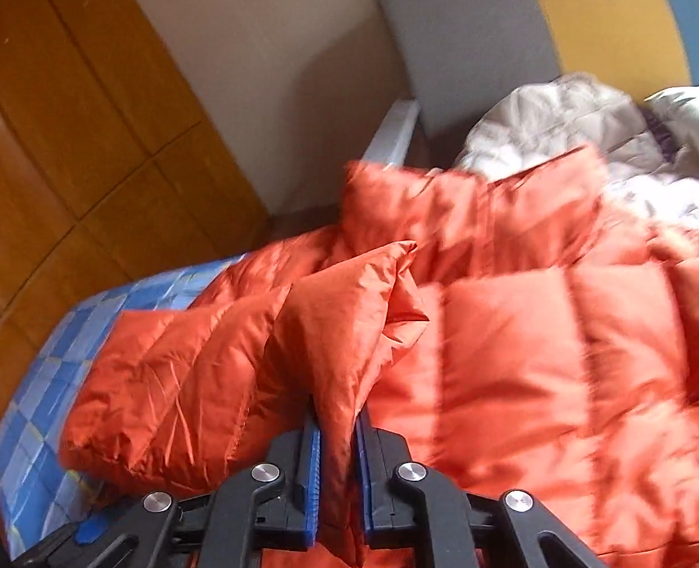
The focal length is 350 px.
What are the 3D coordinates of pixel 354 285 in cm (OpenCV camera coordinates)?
(0.2, 0.1, 11.8)

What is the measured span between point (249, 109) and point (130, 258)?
76.7 centimetres

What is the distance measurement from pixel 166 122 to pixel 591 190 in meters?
1.438

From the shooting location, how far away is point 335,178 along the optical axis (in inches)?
55.10

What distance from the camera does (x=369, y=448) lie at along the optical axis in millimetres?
86

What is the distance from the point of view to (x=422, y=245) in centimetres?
24.8

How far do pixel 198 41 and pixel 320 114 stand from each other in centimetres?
64.5

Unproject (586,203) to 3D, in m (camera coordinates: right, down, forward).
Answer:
(0.173, -0.063, 0.206)

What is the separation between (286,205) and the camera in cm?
159.3

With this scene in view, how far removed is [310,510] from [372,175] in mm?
268

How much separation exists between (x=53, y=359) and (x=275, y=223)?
1.150 metres

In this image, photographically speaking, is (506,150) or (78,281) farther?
(78,281)

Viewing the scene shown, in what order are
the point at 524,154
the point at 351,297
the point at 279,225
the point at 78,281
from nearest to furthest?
the point at 351,297 → the point at 524,154 → the point at 78,281 → the point at 279,225

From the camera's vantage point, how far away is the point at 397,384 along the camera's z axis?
0.165 m

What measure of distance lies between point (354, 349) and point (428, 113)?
0.822 m

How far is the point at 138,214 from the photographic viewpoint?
105.9cm

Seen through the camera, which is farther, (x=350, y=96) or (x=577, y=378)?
(x=350, y=96)

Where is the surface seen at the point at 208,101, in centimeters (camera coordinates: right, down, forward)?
(-60.8, -82.4, 129.7)

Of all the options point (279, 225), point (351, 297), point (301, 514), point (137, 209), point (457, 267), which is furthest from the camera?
point (279, 225)

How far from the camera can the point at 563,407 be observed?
132 millimetres

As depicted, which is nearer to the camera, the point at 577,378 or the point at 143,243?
the point at 577,378

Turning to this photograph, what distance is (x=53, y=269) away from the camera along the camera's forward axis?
778mm

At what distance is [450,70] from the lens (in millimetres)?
686
